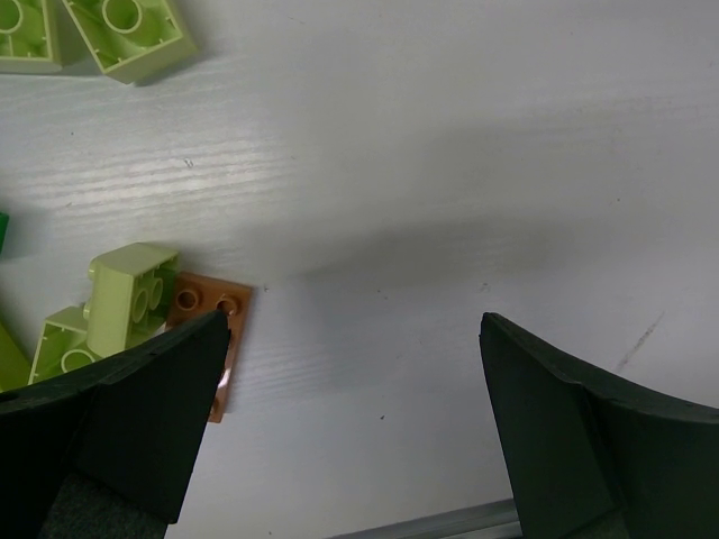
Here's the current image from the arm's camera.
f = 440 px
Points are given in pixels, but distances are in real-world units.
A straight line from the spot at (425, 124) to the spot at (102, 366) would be 5.9 inches long.
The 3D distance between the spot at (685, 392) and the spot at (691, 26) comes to 7.0 inches.
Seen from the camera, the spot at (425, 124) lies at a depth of 7.4 inches.
